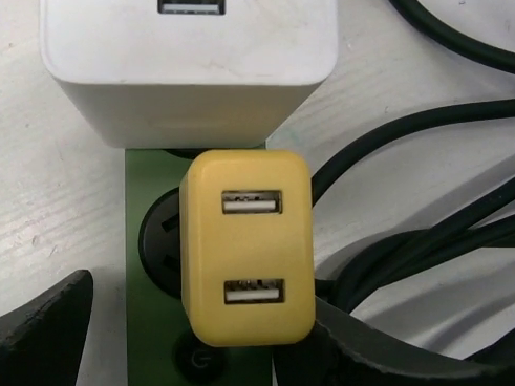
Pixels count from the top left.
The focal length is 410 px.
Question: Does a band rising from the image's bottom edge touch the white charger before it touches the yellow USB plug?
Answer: no

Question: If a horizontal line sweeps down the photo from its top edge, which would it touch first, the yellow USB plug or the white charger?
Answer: the white charger

